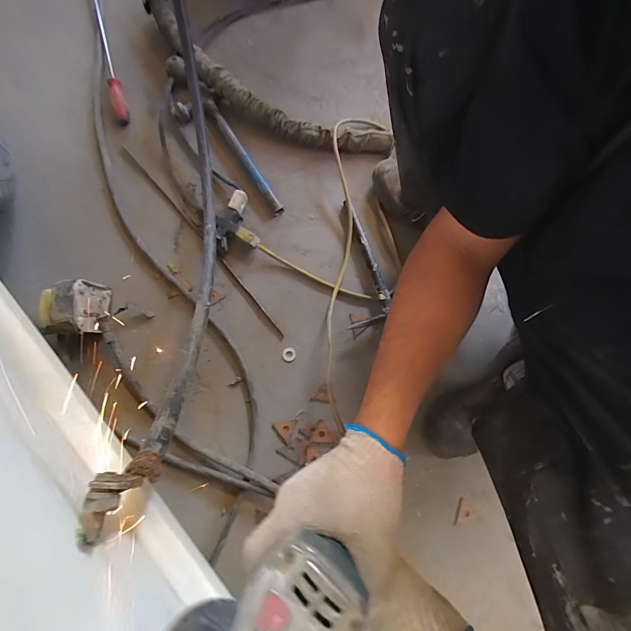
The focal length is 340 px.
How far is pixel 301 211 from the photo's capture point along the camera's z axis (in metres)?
0.658

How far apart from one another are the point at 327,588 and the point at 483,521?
1.604 ft

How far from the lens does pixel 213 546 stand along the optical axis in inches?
20.86

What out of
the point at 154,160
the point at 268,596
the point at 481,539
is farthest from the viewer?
the point at 154,160

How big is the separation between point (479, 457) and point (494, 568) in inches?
6.65

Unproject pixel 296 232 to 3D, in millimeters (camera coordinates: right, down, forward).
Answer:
(-36, -158, 640)

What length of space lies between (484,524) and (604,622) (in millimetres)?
423

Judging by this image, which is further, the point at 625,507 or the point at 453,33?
the point at 453,33

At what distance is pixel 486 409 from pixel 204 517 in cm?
46.9

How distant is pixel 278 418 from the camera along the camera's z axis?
0.579 metres

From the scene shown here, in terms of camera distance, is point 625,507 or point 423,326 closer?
point 625,507

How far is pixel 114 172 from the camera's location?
64.4cm

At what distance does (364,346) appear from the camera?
0.597 meters

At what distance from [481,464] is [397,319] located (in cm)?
40.2

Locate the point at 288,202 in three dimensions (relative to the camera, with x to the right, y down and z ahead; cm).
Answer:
(-5.3, -22.3, 66.1)

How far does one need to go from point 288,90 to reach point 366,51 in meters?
0.195

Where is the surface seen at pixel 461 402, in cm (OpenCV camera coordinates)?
(23.4, 13.9, 53.8)

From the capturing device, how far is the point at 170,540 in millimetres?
306

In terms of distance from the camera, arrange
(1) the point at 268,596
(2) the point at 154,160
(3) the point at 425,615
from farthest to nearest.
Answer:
(2) the point at 154,160
(3) the point at 425,615
(1) the point at 268,596

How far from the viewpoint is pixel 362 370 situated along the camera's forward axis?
0.588 meters

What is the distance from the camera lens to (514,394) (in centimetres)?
44.4

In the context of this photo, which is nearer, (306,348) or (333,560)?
(333,560)

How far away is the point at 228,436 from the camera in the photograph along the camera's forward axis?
1.876 feet
